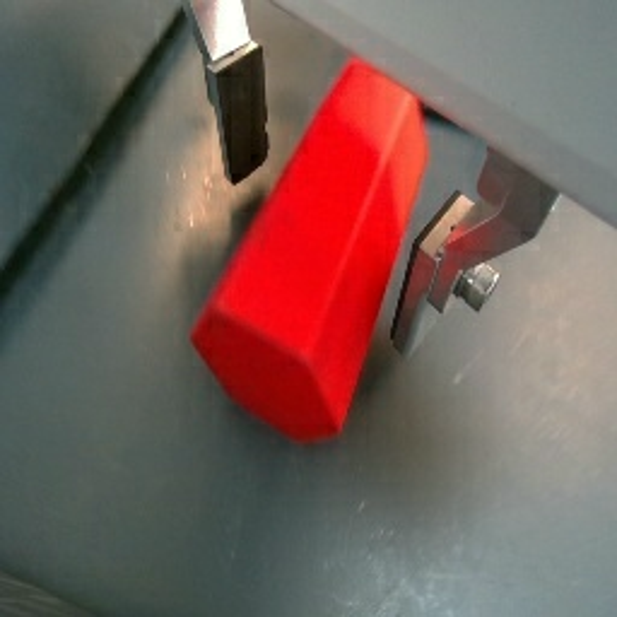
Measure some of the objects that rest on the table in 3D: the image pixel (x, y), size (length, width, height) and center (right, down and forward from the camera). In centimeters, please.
- red hexagonal block: [288, 328], [9.8, 4.4, 4.5], [1.0, -1.6, 13.5] cm

